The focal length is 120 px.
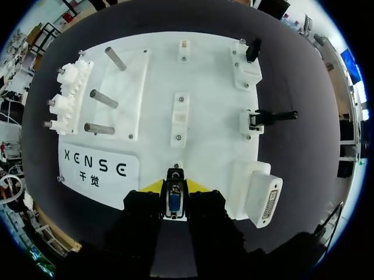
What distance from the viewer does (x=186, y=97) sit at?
0.128m

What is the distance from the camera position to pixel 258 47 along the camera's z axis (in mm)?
82

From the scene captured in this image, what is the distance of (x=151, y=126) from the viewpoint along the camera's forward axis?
0.129 metres

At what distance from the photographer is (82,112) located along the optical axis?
0.132m

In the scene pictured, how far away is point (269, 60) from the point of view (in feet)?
0.450

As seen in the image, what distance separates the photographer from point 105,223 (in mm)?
130

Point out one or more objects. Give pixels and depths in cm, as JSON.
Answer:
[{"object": "white multi-pin socket block", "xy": [263, 200], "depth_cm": 6.9}, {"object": "white board", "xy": [210, 76], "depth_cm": 12.9}, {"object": "bracket", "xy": [245, 123], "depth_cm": 11.3}]

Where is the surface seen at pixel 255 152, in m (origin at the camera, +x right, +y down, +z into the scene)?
(0.088, 0.019, 0.125)

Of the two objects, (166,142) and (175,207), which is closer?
(175,207)

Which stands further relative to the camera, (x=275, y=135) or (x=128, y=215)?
(x=275, y=135)

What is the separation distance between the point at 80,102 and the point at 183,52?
0.521 feet

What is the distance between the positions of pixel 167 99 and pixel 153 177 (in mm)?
85

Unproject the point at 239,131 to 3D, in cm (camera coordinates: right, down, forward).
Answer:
(6.5, -0.5, 12.6)

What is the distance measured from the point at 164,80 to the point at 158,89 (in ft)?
0.041

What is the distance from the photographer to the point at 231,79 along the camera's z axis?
12.8 cm

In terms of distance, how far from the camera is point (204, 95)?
129mm

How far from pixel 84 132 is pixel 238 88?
0.205 metres
